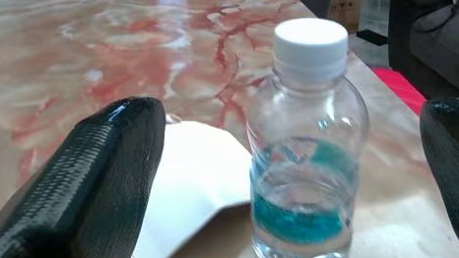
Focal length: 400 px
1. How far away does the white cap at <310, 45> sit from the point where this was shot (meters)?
Roughly 0.139 meters from the viewpoint.
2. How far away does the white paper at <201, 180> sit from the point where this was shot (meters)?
Roughly 0.229 meters from the viewpoint.
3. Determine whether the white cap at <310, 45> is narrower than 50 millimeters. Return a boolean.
true
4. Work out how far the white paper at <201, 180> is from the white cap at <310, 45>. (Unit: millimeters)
Roughly 126 millimeters in a straight line.
